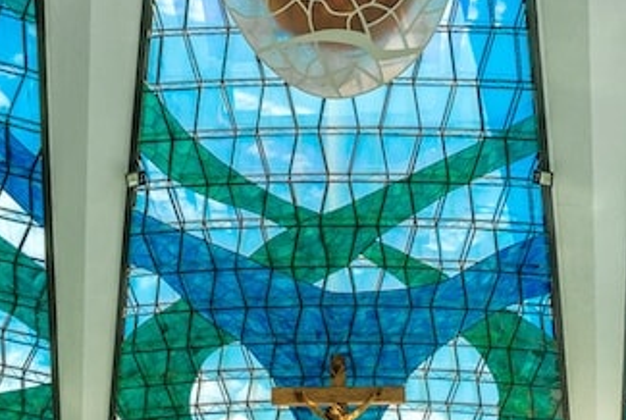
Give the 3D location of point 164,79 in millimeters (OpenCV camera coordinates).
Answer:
(-3247, -2846, 26511)

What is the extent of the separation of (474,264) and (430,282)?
4.16 feet

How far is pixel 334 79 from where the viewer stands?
1270 cm

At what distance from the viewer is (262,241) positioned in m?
30.0

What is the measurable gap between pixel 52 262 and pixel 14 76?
504cm

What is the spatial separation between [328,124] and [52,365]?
977 cm

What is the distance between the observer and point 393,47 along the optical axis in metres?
12.4

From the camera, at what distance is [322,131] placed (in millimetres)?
27511

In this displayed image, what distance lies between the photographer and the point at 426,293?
3109 centimetres

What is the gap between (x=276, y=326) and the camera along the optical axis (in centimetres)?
3205

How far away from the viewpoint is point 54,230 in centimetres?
2812

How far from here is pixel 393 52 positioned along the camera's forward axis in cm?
1240

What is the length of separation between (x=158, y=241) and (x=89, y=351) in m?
3.28

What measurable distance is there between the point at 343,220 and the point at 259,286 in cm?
313

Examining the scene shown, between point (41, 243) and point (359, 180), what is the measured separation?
7.72 meters

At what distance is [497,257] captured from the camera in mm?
29899

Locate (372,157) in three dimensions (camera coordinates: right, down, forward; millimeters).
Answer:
(1391, -1233, 28155)

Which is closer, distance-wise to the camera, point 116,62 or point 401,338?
point 116,62

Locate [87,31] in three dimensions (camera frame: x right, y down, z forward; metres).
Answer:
(-4.54, -3.59, 24.43)

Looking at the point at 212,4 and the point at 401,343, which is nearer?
the point at 212,4
